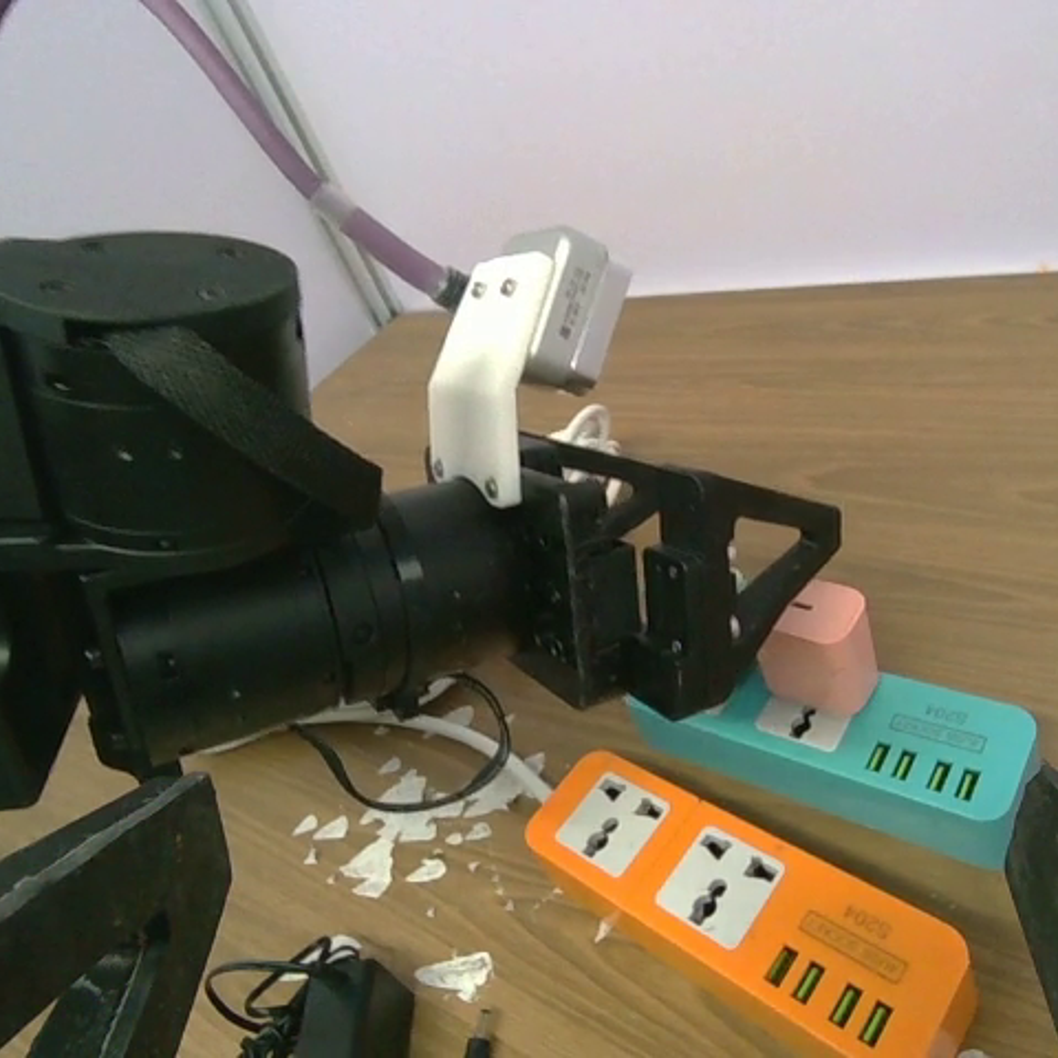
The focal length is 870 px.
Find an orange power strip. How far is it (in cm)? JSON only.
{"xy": [836, 964], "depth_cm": 25.7}
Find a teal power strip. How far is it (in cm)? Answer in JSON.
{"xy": [933, 765], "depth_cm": 29.7}
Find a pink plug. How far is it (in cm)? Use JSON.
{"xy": [816, 655], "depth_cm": 30.6}
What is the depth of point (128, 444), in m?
0.165
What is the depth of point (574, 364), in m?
0.242
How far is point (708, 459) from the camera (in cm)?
53.2
